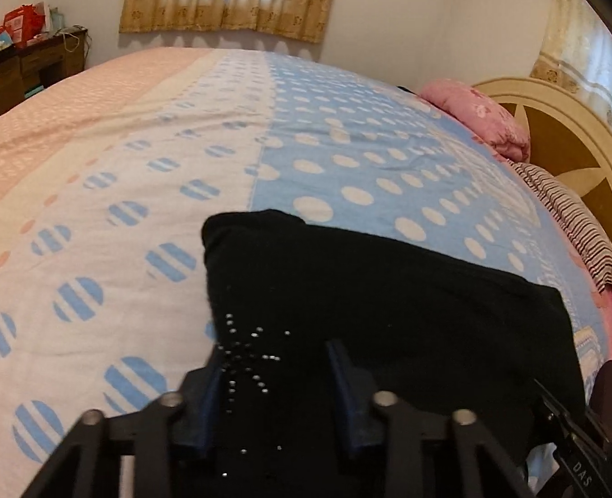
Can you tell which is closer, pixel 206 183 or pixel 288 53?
pixel 206 183

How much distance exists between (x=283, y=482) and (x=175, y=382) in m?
0.061

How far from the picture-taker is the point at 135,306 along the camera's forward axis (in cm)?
11.5

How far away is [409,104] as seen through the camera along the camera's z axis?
853mm

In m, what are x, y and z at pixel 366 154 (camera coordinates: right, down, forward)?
(0.079, -0.122, 0.337)

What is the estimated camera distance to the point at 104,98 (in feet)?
0.997

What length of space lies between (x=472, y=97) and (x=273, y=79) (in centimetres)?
99.2

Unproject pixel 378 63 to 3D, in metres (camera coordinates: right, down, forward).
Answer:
(0.614, -1.492, 1.796)

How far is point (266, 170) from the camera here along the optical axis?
0.778 ft

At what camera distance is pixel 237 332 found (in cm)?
11.2

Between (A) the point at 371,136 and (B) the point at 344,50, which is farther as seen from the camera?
(B) the point at 344,50

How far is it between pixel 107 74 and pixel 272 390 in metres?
0.744

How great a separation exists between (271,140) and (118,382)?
0.879 feet

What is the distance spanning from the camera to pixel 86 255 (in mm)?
123

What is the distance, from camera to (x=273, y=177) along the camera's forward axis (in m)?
0.232

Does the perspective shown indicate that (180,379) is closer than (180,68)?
Yes

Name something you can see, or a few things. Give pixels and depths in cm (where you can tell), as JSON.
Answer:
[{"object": "curtained window", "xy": [226, 1]}, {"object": "bed", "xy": [58, 222], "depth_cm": 13.0}, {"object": "black pants", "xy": [398, 303], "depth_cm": 14.9}]

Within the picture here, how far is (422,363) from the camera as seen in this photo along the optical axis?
0.428ft
